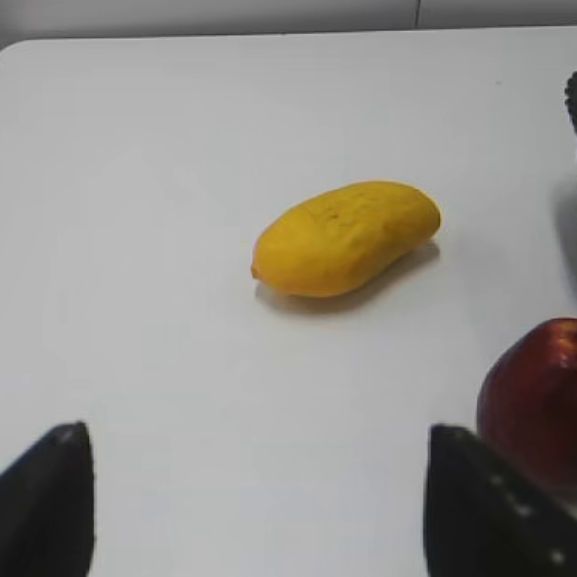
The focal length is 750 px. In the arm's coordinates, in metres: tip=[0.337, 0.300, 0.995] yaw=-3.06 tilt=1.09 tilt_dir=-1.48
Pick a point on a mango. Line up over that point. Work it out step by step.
Mango: at (340, 237)
Spot straight below the gripper: below the image
Offset right in the image ≈ 0.049 m
Offset up in the image ≈ 0.253 m
Image right, in the arm's axes = (cos(yaw), sin(yaw)) = (cos(-3.06), sin(-3.06)) = (-0.997, -0.082)
Image up, in the arm's axes = (-sin(yaw), cos(yaw)) = (0.082, -0.997)
Move = offset right × image right + offset up × image up = 0.049 × (-0.997, -0.082) + 0.253 × (0.082, -0.997) = (-0.028, -0.256) m
New position = tip + move = (0.337, 0.300) + (-0.028, -0.256) = (0.309, 0.044) m
Distance to move = √((-0.028)² + (-0.256)²) = 0.258 m
Already lined up (within 0.02 m)? 0.258 ≥ 0.02, so no
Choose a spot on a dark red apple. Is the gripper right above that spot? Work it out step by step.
Dark red apple: at (563, 406)
Spot straight below the gripper: below the image
Offset right in the image ≈ 0.137 m
Offset up in the image ≈ 0.129 m
Image right, in the arm's axes = (cos(yaw), sin(yaw)) = (cos(-3.06), sin(-3.06)) = (-0.997, -0.082)
Image up, in the arm's axes = (-sin(yaw), cos(yaw)) = (0.082, -0.997)
Move = offset right × image right + offset up × image up = 0.137 × (-0.997, -0.082) + 0.129 × (0.082, -0.997) = (-0.126, -0.140) m
New position = tip + move = (0.337, 0.300) + (-0.126, -0.140) = (0.211, 0.160) m
Distance to move = √((-0.126)² + (-0.140)²) = 0.188 m
Lined up (within 0.02 m)? 0.188 ≥ 0.02, so no
